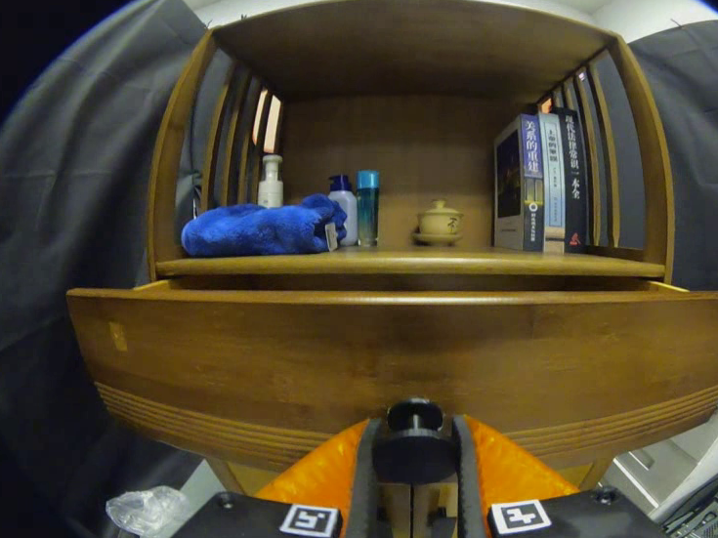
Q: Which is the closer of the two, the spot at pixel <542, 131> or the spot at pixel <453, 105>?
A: the spot at pixel <542, 131>
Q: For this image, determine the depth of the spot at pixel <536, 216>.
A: 0.410 meters
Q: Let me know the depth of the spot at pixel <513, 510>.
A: 0.051 meters
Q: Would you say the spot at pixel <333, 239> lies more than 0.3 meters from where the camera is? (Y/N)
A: Y
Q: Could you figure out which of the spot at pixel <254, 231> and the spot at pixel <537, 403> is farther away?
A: the spot at pixel <254, 231>
